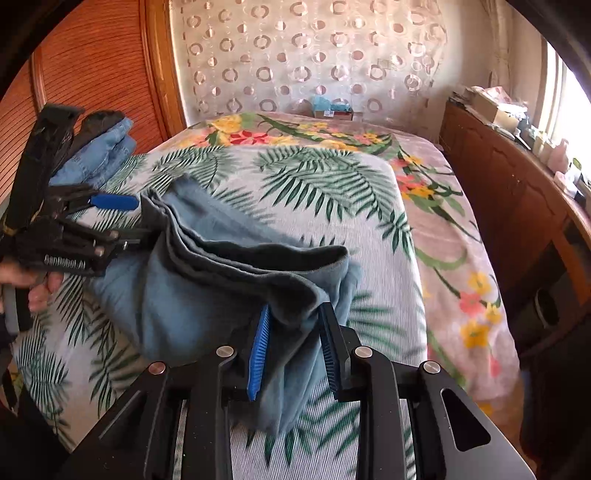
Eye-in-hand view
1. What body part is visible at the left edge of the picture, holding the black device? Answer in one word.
Hand
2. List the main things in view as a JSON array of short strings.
["crumpled grey-blue cloth", "folded clothes", "palm-leaf blanket", "floral bedding", "black gripper jaws", "hand holding a black device", "wooden cabinet", "patterned curtain"]
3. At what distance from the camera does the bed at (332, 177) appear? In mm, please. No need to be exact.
Roughly 275 millimeters.
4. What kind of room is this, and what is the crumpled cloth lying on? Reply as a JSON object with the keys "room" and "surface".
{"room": "bedroom", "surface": "bed with a palm-leaf blanket"}
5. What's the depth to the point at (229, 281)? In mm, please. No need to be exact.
About 138 millimeters from the camera.
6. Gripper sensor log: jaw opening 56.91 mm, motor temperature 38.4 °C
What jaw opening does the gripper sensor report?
It reads 56.91 mm
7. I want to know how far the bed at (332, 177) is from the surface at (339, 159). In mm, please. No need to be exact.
Somewhere around 53 millimeters.
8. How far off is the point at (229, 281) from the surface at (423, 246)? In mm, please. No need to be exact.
565 millimeters
